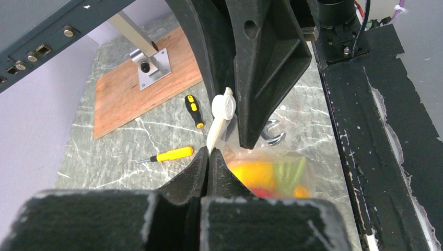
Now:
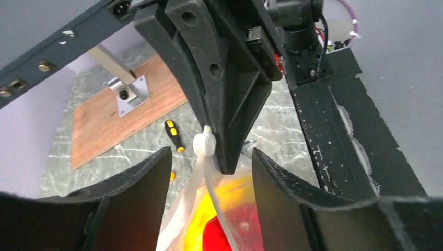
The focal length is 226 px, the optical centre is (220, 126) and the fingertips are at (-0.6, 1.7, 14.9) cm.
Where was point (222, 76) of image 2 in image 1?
[257, 36]
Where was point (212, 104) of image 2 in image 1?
[241, 68]
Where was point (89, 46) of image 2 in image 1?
[113, 11]
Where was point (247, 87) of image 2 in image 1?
[283, 56]
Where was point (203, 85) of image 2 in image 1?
[234, 45]
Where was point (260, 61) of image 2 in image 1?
[300, 27]
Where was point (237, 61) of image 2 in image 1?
[276, 26]
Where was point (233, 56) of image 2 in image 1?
[272, 19]
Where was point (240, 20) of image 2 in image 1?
out of view
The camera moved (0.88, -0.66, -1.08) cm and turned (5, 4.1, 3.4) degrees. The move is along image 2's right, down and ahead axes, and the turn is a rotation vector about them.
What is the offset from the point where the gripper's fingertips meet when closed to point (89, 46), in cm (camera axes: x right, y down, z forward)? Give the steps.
Same point in image 1: (113, 11)
Lens distortion: small
Without the rotation = (113, 11) rotated by (-5, -4.1, -3.4) degrees = (91, 38)
Shift in y = 38 - 46 = -8 px, too small to triangulate
Depth ≈ 29.7 cm
Right of the camera ≈ -17.5 cm
Down from the camera ≈ -10.7 cm
Offset = (right, down, depth) - fingertips = (-17.5, -10.7, 29.7) - (-0.6, 1.7, 14.9) = (-16.9, -12.4, 14.8) cm
Between the fingers? no
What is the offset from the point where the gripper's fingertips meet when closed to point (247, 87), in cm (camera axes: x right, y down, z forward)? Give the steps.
Same point in image 1: (283, 56)
Lens distortion: small
Without the rotation = (283, 56) rotated by (-5, -4.1, -3.4) degrees = (261, 75)
Shift in x = 261 - 247 = 14 px
Pixels from centre = 261 - 220 = 41 px
Depth = (focal length * move right - pixels from centre * move ahead) / shift = (226 * 0.88 - 41 * (-1.08)) / 14 = (198.88 - (-44.28)) / 14 = 243.16 / 14 = 17.4 cm
Right of the camera = (x - centre x) * depth / focal length = (247 - 220) * 17.4 / 226 = 2.1 cm
Down from the camera = (y - centre y) * depth / focal length = (87 - 126) * 17.4 / 226 = -3.0 cm
Offset = (right, down, depth) - fingertips = (2.1, -3.0, 17.4) - (-0.6, 1.7, 14.9) = (2.7, -4.7, 2.5) cm
Between the fingers? no
